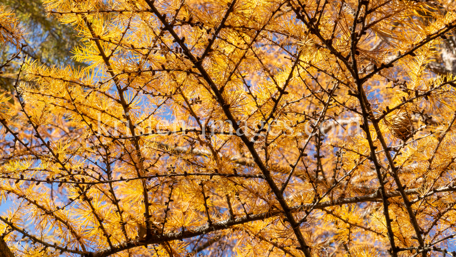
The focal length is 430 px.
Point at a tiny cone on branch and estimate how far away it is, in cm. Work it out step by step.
Position in the image: (400, 125)
Opposite edges: (388, 116), (411, 134)
Size in the image = sqrt((411 - 388)**2 + (134 - 116)**2) = 29 px
Real size ~ 3.2 cm
Distance from the camera = focal length * real size / size in the image = 430 * 3.2 / 29 = 47.4 cm
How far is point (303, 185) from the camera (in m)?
0.55
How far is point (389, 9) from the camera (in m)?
0.36
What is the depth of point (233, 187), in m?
0.48
